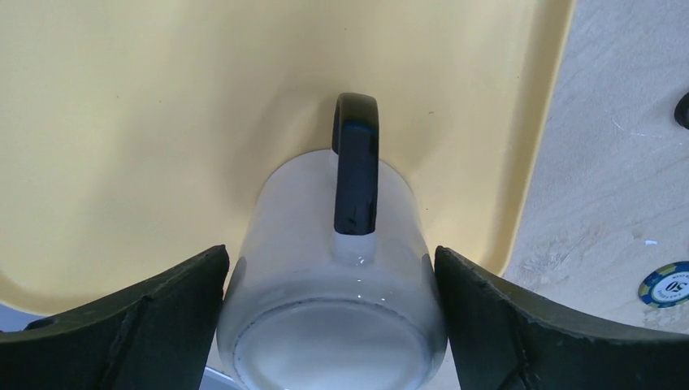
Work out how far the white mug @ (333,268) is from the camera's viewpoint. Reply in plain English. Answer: Seen from the camera, the white mug @ (333,268) lies at a depth of 103mm.
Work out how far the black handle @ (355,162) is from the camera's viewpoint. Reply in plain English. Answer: Seen from the camera, the black handle @ (355,162) lies at a depth of 101mm.
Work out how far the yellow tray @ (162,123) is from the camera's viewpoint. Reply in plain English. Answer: Seen from the camera, the yellow tray @ (162,123) lies at a depth of 162mm.
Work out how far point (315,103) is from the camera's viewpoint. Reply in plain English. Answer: Seen from the camera, point (315,103) lies at a depth of 159mm.
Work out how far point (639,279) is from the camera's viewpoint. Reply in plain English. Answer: Seen from the camera, point (639,279) lies at a depth of 223mm.
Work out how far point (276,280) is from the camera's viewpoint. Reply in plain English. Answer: Seen from the camera, point (276,280) lies at a depth of 103mm.
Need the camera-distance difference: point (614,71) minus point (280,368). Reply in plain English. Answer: The additional distance from the camera to point (614,71), beyond point (280,368), is 44mm.
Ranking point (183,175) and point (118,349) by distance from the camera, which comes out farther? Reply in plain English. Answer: Of point (183,175) and point (118,349), the more remote from the camera is point (183,175).
